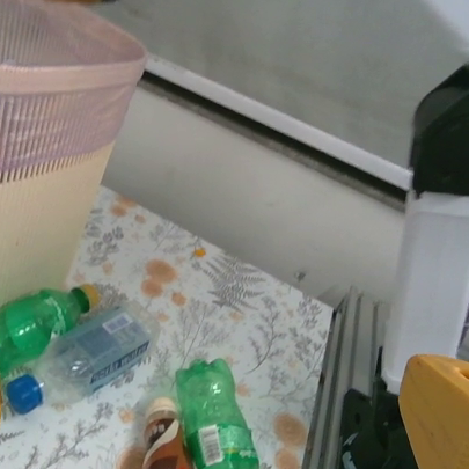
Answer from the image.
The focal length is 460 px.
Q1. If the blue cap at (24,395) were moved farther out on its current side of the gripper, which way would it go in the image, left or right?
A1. left

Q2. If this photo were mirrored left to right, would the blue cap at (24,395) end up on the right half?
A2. yes

